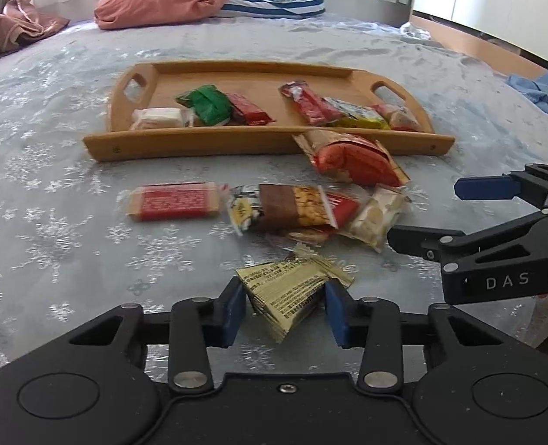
Would you say the wooden handled tray at x=246, y=144 sits under 36 cm away from the camera? Return JSON. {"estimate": true}
Give me the depth of the crumpled pale-gold foil snack packet at x=290, y=294. [centimeters] Return JSON. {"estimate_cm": 14.7}
Compare the depth of the spot at pixel x=296, y=361 and the spot at pixel x=265, y=247. Which is farther? Return JSON. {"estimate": "spot at pixel x=265, y=247"}
How far into the scene is the spot at pixel x=52, y=158, counting from the camera? [centimeters] Return JSON. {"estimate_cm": 24.8}
How far is the spot at pixel x=120, y=354 located from the crumpled pale-gold foil snack packet at x=290, y=294? [centimeters] Return JSON. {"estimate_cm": 9.1}
